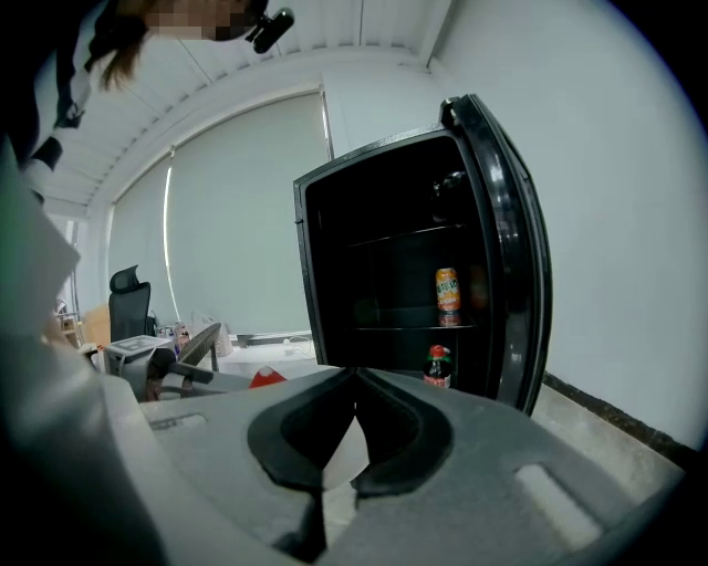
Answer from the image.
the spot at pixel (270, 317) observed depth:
1.092 meters
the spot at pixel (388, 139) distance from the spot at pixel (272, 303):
1.120 meters
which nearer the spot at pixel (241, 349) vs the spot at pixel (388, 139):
the spot at pixel (388, 139)
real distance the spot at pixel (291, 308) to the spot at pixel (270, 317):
0.179 meters
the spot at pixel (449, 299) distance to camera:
0.402 meters
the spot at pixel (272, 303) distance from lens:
1.083 meters
